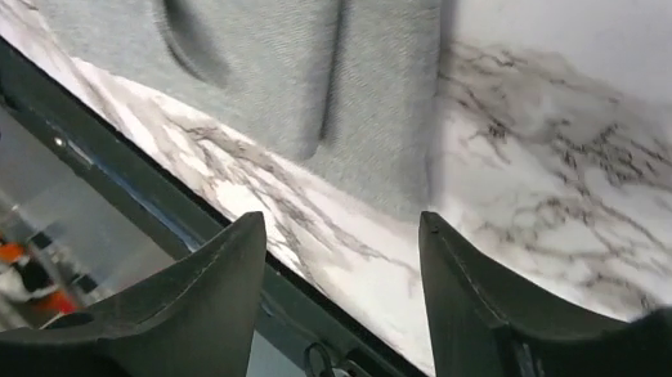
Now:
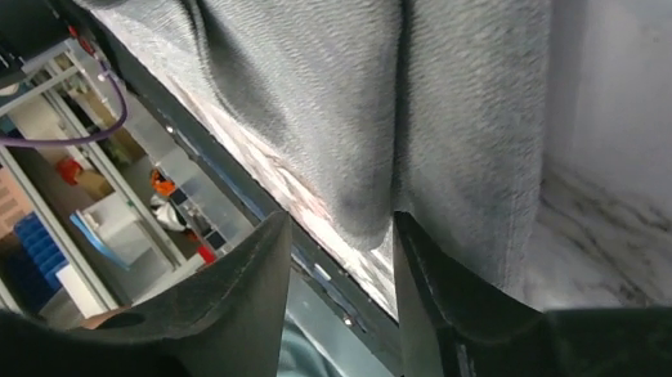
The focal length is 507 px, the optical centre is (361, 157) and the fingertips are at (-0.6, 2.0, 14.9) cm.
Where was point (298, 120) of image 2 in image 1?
[243, 61]
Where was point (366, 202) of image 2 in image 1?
[309, 107]
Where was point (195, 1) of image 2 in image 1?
out of view
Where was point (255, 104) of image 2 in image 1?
[203, 55]
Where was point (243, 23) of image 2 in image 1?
out of view
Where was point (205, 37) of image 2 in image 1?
out of view
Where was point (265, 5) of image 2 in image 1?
out of view
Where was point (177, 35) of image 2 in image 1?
out of view
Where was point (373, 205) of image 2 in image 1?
[315, 109]
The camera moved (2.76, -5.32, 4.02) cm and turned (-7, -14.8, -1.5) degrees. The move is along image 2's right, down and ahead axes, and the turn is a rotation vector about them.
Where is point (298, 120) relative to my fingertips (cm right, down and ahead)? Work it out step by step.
Same point in image 1: (243, 61)
Lens distortion: small
With the camera's turn undone = (243, 61) rotated by (7, 14.8, 1.5) degrees = (378, -3)
Disparity in y = -3 − 120 = -123 px
Pixels from centre = -3 − 157 = -160 px
Depth = (focal length × move down − pixels from centre × move ahead) ÷ disparity = (507 × (-5.32) − (-160) × 4.02) ÷ (-123) = (-2697.24 − (-643.2)) ÷ (-123) = -2054.04 ÷ (-123) = 16.7 cm
Right of the camera = (x − centre x) × depth ÷ focal length = (298 − 361) × 16.7 ÷ 507 = -2.1 cm
Down from the camera = (y − centre y) × depth ÷ focal length = (120 − 157) × 16.7 ÷ 507 = -1.2 cm
Offset = (right, down, depth) − fingertips = (-2.1, -1.2, 16.7) − (-0.6, 2.0, 14.9) = (-1.5, -3.2, 1.8) cm
Is that point where the fingertips would close? no
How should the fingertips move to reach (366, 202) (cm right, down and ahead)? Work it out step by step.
Same point in image 1: (309, 107)
Lens distortion: small
With the camera's turn undone = (309, 107) rotated by (7, 14.8, 1.5) degrees = (443, 43)
Disparity in y = 43 − 202 = -159 px
Pixels from centre = 43 − 157 = -114 px
Depth = (focal length × move down − pixels from centre × move ahead) ÷ disparity = (507 × (-5.32) − (-114) × 4.02) ÷ (-159) = (-2697.24 − (-458.28)) ÷ (-159) = -2238.96 ÷ (-159) = 14.1 cm
Right of the camera = (x − centre x) × depth ÷ focal length = (366 − 361) × 14.1 ÷ 507 = 0.1 cm
Down from the camera = (y − centre y) × depth ÷ focal length = (202 − 157) × 14.1 ÷ 507 = 1.3 cm
Offset = (right, down, depth) − fingertips = (0.1, 1.3, 14.1) − (-0.6, 2.0, 14.9) = (0.7, -0.7, -0.8) cm
Is that point where the fingertips would close? maybe
